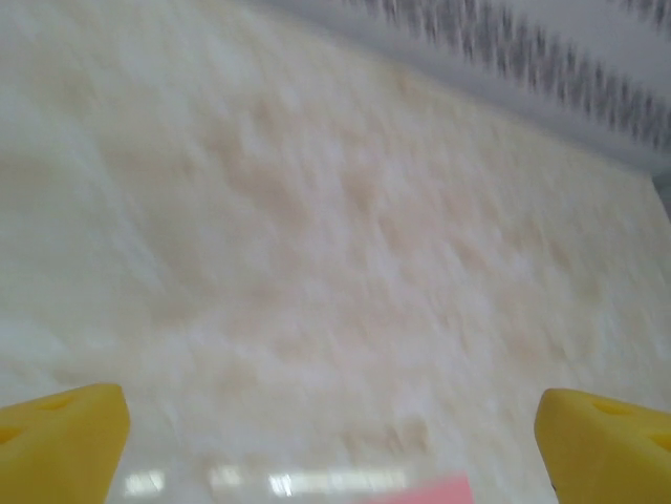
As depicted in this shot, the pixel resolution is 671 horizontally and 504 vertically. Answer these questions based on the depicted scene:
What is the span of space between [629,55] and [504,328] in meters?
0.421

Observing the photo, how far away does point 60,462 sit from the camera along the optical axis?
0.072 meters

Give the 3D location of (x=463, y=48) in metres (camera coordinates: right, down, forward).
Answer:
(0.170, -0.259, 0.514)

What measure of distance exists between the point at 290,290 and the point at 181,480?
143mm

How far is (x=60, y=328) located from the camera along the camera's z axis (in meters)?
0.240

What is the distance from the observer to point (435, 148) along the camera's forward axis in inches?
18.88

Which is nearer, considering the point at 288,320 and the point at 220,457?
the point at 220,457

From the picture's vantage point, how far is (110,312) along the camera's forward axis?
0.837 ft

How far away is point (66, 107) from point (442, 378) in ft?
1.182

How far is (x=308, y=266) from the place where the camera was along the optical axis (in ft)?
1.095

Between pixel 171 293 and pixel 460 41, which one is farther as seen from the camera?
pixel 460 41

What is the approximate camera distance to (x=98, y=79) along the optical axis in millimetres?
319

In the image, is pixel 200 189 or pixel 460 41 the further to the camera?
pixel 460 41

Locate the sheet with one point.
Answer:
(432, 491)

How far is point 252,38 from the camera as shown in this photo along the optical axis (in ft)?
1.371

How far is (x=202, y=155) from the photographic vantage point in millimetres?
332

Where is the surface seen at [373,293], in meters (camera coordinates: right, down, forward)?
(0.038, 0.032, 0.352)

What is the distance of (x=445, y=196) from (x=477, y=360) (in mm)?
177
